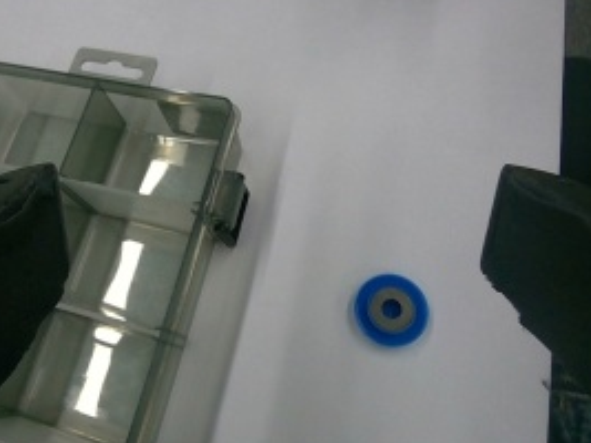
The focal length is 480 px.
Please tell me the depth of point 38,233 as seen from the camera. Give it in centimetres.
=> roughly 7.6 centimetres
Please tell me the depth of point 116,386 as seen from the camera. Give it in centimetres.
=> roughly 20.1 centimetres
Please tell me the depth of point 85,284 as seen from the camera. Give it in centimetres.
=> roughly 21.4 centimetres
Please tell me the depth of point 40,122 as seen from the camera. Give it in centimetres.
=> roughly 24.5 centimetres
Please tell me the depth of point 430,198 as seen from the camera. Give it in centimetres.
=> roughly 22.3 centimetres
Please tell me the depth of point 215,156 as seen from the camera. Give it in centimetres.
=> roughly 18.8 centimetres
